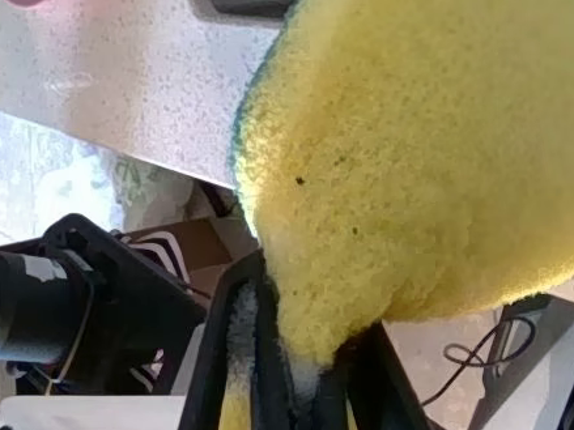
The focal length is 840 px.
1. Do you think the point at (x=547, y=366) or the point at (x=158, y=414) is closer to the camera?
the point at (x=158, y=414)
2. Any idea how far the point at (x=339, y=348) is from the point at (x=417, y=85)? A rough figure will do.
about 36 millimetres
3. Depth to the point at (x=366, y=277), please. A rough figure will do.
about 114 millimetres
